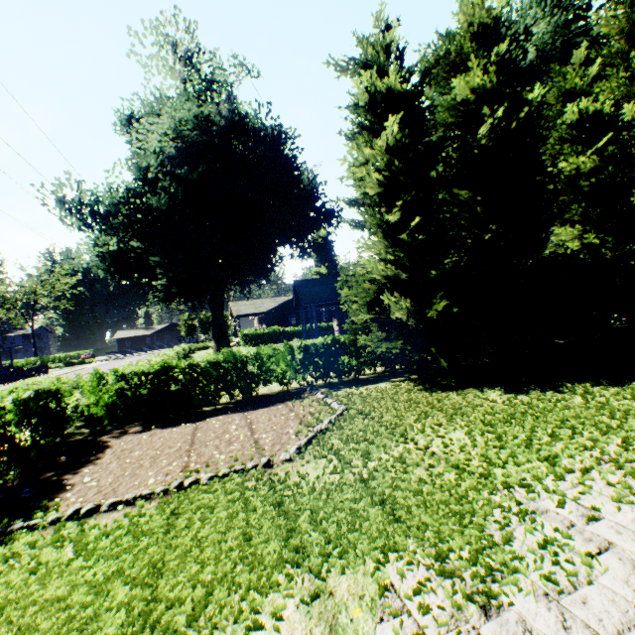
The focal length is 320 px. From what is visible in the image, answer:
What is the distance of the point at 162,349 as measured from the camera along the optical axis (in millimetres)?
74812

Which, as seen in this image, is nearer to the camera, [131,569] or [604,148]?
[131,569]

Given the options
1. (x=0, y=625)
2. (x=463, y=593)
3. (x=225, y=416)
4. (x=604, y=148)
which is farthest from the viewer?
(x=604, y=148)

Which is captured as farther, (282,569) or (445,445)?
(445,445)

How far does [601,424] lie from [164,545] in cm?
713

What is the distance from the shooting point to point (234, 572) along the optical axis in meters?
3.30

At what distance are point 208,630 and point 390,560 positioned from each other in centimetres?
179

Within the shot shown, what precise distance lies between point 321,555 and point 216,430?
5.68 meters

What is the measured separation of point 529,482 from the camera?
13.7 feet

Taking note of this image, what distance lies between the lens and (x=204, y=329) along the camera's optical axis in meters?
62.1

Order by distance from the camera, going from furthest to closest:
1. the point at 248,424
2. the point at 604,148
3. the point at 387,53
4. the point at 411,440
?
the point at 604,148 → the point at 387,53 → the point at 248,424 → the point at 411,440

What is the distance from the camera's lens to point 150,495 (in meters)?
5.22

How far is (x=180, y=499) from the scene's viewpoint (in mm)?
4973

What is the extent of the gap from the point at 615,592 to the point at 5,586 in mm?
6103

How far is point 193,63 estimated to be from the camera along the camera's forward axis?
20.0m

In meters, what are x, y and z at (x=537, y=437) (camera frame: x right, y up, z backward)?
(3.76, -2.05, -5.43)

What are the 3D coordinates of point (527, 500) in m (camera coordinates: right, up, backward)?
(2.59, -2.26, -3.92)

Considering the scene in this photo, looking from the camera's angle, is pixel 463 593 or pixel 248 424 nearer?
pixel 463 593

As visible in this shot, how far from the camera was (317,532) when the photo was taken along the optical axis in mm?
3729

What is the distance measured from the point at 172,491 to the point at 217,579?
8.43ft

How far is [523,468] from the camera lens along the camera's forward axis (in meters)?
4.55

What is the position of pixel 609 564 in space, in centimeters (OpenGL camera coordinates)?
(266, -224, -289)

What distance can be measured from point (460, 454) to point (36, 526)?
6670 mm
